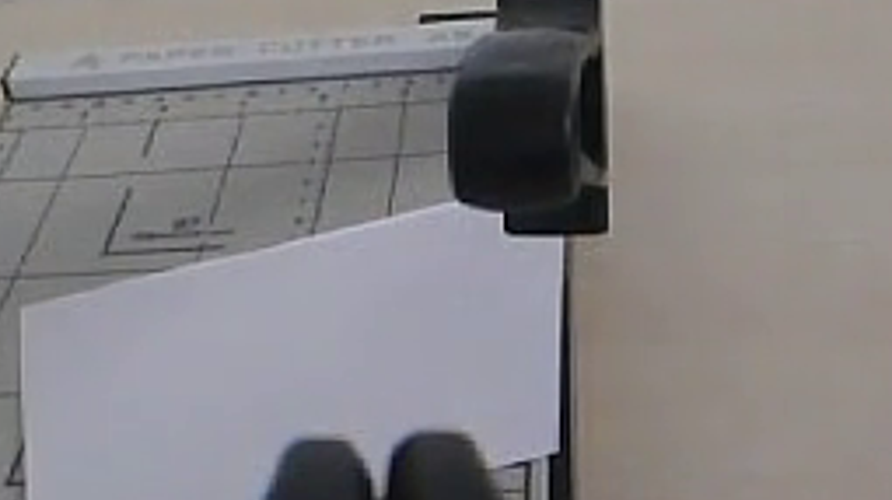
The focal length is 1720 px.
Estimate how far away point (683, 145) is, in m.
0.560
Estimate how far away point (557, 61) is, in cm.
24.7
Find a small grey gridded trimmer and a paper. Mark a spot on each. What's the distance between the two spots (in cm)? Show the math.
Small grey gridded trimmer: pixel (169, 155), depth ≈ 51.7 cm
Paper: pixel (169, 382), depth ≈ 41.6 cm
Difference across the image ≈ 5.3 cm
Depth difference = 51.7 - 41.6 = 10.1 cm
Distance = √(difference across the image² + depth difference²) = √(5.3² + 10.1²) = 11.4 cm
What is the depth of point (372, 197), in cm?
48.3
